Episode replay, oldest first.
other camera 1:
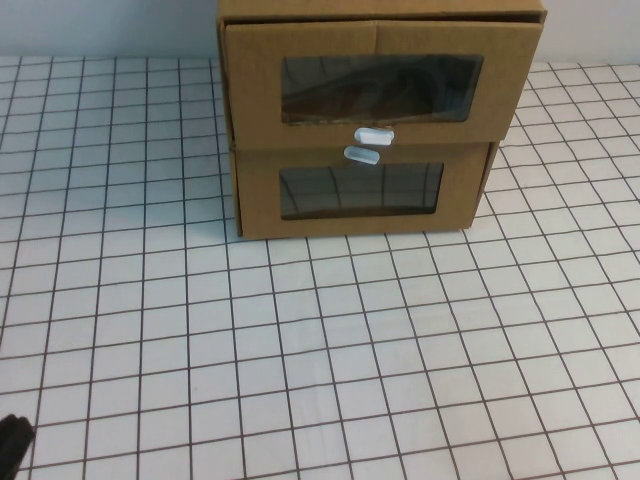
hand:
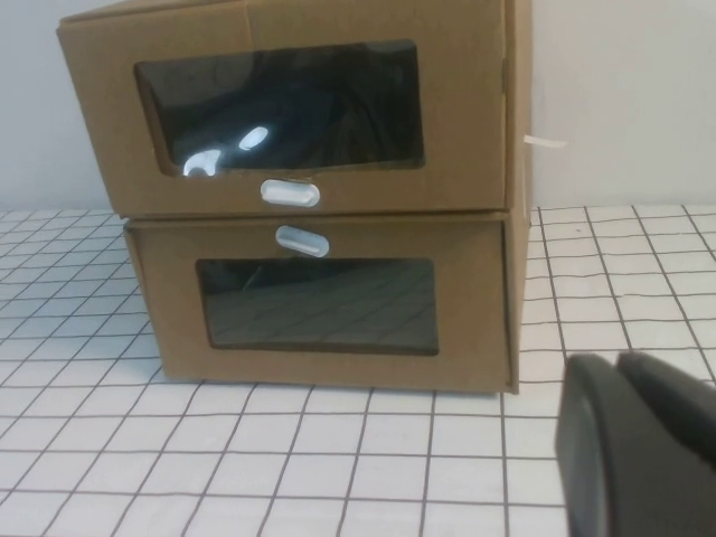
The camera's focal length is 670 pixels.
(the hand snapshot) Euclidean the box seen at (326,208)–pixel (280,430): 171 millimeters
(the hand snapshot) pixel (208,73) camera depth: 431 millimeters
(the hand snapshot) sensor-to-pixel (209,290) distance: 525 millimeters
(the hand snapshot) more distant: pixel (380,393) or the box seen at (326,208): Pixel (380,393)
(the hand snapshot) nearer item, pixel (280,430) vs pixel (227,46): Pixel (227,46)
